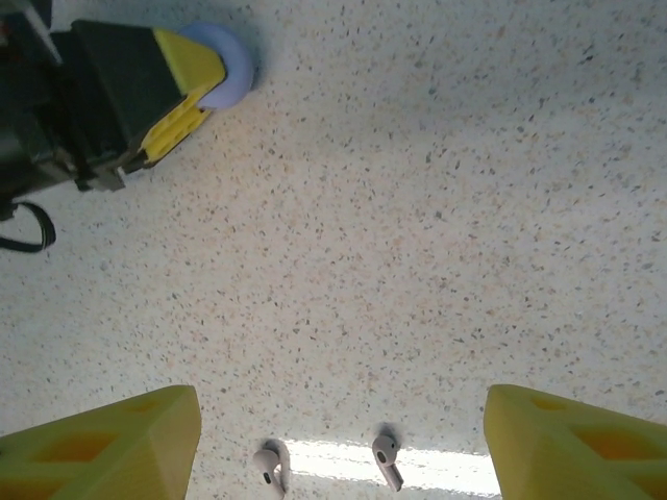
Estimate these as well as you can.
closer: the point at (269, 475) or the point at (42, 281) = The point at (269, 475)
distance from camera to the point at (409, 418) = 22.9 centimetres
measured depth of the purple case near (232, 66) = 23.4 centimetres
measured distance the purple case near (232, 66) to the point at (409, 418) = 22.5 centimetres
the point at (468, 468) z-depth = 21.8 centimetres
